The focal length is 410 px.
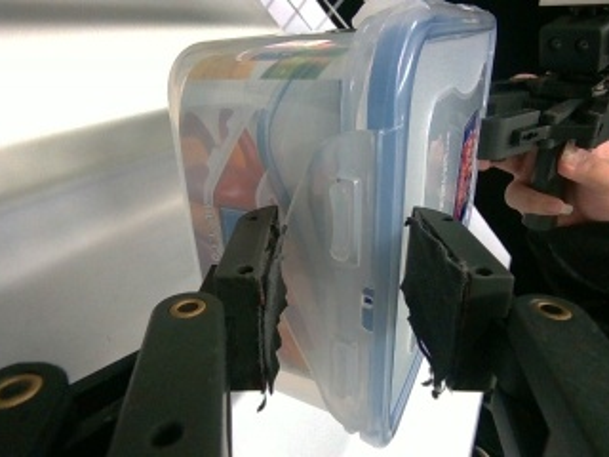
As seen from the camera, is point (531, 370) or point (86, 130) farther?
point (86, 130)

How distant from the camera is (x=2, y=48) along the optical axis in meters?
0.187

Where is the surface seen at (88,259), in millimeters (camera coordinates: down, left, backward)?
(14, 94, -180)

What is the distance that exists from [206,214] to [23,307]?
8.4 cm

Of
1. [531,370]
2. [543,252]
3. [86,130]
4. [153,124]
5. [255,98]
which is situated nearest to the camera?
[531,370]

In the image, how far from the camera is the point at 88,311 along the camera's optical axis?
0.169 m

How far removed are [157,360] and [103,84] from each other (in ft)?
0.664

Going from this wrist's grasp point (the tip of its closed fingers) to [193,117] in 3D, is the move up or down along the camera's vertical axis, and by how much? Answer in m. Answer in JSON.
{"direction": "up", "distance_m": 0.039}

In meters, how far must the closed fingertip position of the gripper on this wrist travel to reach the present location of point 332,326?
0.020

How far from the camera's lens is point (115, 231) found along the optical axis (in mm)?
194

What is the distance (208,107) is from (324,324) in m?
0.069

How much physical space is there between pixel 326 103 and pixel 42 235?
14.2cm

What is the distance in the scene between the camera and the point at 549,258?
13.71 inches

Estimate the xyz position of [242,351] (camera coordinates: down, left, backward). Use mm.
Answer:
(23, 12, -78)

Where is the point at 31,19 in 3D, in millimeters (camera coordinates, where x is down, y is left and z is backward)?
(-104, 136, -205)

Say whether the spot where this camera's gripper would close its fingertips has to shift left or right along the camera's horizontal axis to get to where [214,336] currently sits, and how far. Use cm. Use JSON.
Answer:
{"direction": "left", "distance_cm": 2.4}

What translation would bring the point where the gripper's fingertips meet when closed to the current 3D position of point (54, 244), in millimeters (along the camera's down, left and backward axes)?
(-1, 116, -60)

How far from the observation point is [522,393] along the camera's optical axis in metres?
0.066

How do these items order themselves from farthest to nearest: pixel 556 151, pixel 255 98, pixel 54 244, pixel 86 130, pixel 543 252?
pixel 543 252, pixel 556 151, pixel 86 130, pixel 54 244, pixel 255 98

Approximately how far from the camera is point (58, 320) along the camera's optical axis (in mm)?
160

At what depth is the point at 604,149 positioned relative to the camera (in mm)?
269

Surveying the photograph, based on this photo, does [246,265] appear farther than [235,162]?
No

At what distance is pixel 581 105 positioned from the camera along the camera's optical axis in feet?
0.824

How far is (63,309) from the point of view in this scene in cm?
16.4

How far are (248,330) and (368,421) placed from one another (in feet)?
0.197

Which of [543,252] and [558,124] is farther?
[543,252]

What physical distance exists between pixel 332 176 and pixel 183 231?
0.142 meters
